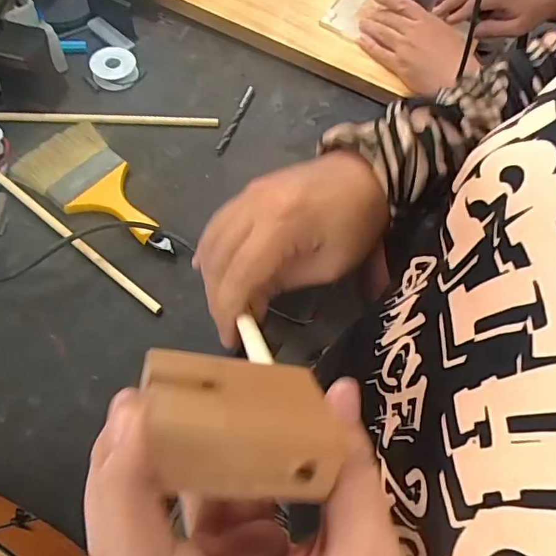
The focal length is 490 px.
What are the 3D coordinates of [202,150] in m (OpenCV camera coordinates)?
(-0.101, -0.170, 0.657)

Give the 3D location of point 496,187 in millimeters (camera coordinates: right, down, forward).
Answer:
(86, -36, 194)

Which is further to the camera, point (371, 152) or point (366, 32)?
point (366, 32)

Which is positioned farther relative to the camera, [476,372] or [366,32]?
[366,32]

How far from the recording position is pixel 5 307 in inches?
21.38

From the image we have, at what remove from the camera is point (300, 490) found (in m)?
0.168

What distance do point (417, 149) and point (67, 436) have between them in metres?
0.430

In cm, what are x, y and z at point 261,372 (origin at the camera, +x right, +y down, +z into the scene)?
(-0.7, 3.8, 19.7)

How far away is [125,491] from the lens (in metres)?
0.138

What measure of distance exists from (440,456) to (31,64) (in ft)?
2.093

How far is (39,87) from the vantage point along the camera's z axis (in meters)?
0.629

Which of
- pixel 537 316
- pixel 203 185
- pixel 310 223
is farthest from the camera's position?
pixel 203 185

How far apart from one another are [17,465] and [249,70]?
58.7 centimetres

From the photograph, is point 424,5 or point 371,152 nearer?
point 371,152

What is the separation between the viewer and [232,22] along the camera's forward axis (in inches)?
28.68

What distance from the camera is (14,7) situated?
711 millimetres

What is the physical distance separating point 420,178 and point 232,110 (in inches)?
18.62

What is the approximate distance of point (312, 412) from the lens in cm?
18.0

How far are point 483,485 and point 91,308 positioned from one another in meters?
0.470

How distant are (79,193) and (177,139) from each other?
150mm

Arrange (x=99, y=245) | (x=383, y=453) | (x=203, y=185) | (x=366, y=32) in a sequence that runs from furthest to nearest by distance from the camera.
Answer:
(x=366, y=32) > (x=203, y=185) > (x=99, y=245) > (x=383, y=453)

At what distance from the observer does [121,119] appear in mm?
662

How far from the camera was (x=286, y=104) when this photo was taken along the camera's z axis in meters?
0.705
